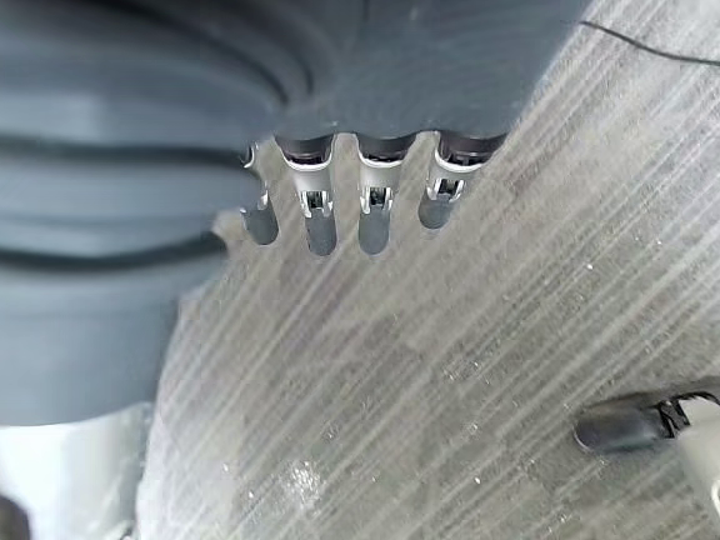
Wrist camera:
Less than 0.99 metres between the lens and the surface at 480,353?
yes

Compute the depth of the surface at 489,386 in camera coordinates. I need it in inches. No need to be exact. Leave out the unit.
24

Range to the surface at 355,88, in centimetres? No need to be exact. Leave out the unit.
8

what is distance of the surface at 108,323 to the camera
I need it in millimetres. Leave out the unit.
61

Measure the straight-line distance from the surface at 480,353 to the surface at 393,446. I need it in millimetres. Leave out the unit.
225

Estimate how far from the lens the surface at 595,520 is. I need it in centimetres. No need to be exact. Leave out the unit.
53

